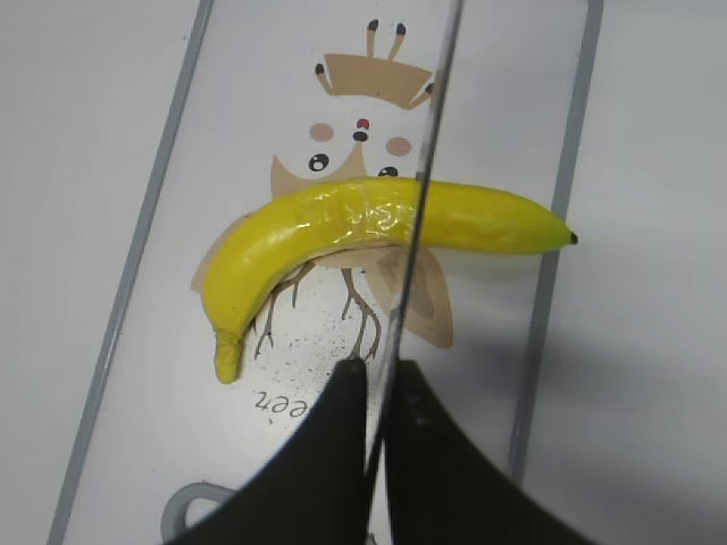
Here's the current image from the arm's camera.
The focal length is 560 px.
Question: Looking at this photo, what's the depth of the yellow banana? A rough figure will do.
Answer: The yellow banana lies at roughly 26cm from the camera.

